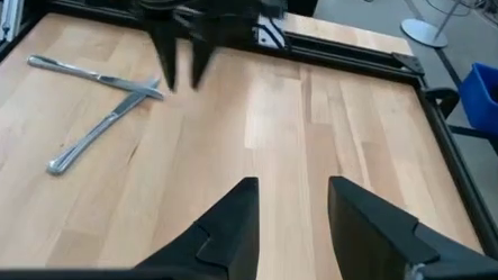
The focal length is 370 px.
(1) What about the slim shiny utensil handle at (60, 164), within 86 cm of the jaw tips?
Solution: yes
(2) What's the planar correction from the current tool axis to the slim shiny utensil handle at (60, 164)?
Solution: left: 25.0 cm, then down: 13.2 cm
